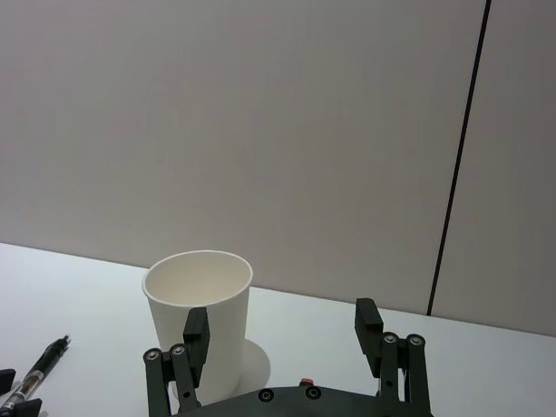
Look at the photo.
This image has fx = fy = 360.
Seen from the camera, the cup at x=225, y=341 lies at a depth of 27 cm.
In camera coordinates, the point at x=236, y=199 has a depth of 43 cm.
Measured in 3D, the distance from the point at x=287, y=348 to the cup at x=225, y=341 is 12 cm.
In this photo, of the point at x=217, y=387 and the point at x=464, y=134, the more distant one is the point at x=464, y=134.
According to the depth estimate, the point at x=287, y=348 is 37 cm from the camera.
